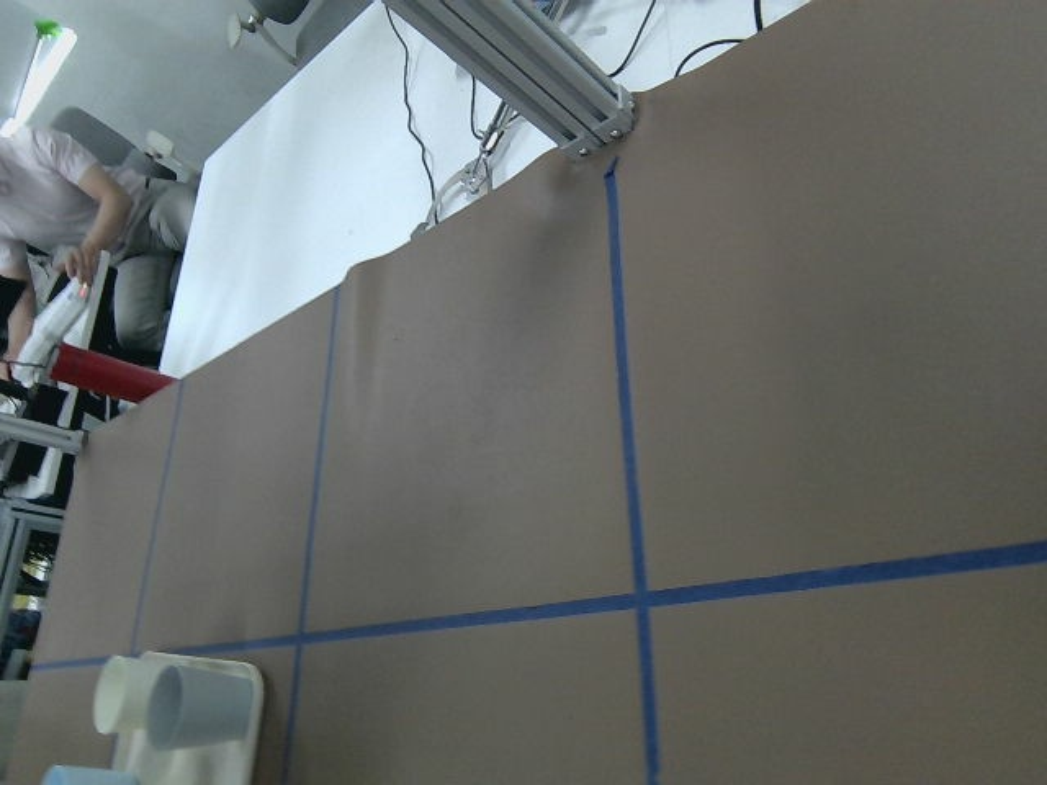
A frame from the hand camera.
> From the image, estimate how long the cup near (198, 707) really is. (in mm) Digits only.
97
